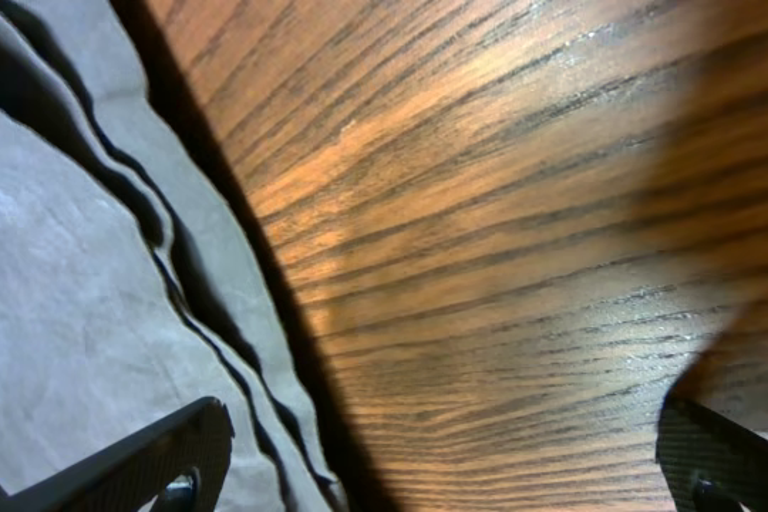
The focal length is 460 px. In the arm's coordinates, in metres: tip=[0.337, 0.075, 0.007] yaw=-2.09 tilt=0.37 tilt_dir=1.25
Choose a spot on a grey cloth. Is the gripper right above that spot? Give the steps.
Grey cloth: pixel (110, 354)
Where the gripper would land: (475, 360)
Error right in the picture ≈ -0.148 m
Error up in the picture ≈ -0.045 m
Picture right, in the arm's axes = (cos(yaw), sin(yaw)) = (cos(-2.09), sin(-2.09)) = (-0.496, -0.868)
Picture up, in the arm's axes = (-sin(yaw), cos(yaw)) = (0.868, -0.496)
Move = error right · picture right + error up · picture up = -0.148 · (-0.496, -0.868) + (-0.045) · (0.868, -0.496) = (0.034, 0.151) m
Goal = tip + move = (0.337, 0.075) + (0.034, 0.151) = (0.371, 0.226) m
Distance to move = √(0.034² + 0.151²) = 0.155 m
Lined up (within 0.02 m)? 0.155 ≥ 0.02, so no
